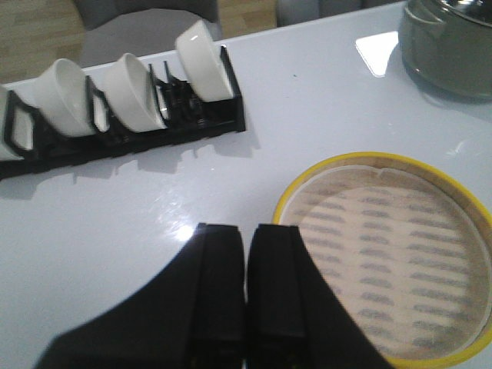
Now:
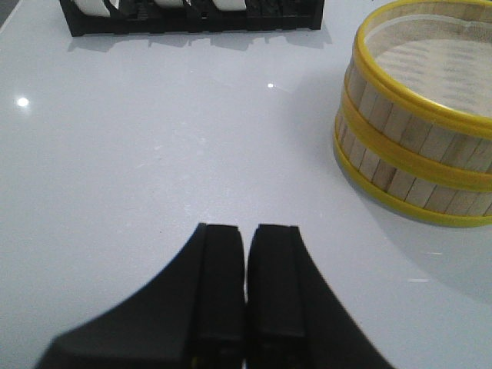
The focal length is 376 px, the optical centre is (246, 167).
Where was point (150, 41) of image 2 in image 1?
[74, 176]
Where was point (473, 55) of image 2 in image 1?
[387, 209]
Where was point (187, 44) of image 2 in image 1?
[114, 172]
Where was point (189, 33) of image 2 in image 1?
[113, 158]
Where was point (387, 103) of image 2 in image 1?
hidden
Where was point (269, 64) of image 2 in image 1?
[200, 190]
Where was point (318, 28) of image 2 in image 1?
[243, 129]
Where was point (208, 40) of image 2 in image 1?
[135, 163]
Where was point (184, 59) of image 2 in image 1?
[113, 198]
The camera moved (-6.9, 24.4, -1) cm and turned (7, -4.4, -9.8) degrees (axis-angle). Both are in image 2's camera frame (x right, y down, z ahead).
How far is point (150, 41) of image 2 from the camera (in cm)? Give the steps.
In image 1: (74, 176)
Lens distortion: small
Without the rotation = (74, 176) rotated by (-7, 4.4, 9.8) degrees = (104, 195)
Shift in y = 195 − 41 = 154 px
Pixels from centre = 195 − 167 = 28 px
Depth = (focal length × move down − pixels from centre × move ahead) ÷ shift = (376 × 24.4 − 28 × (-1)) ÷ 154 = (9174.4 − (-28)) ÷ 154 = 9202.4 ÷ 154 = 59.8 cm
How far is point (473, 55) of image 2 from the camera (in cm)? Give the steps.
In image 1: (387, 209)
Lens distortion: small
Without the rotation = (387, 209) rotated by (-7, 4.4, 9.8) degrees = (411, 286)
Shift in y = 286 − 55 = 231 px
Pixels from centre = 286 − 167 = 119 px
Depth = (focal length × move down − pixels from centre × move ahead) ÷ shift = (376 × 24.4 − 119 × (-1)) ÷ 231 = (9174.4 − (-119)) ÷ 231 = 9293.4 ÷ 231 = 40.2 cm
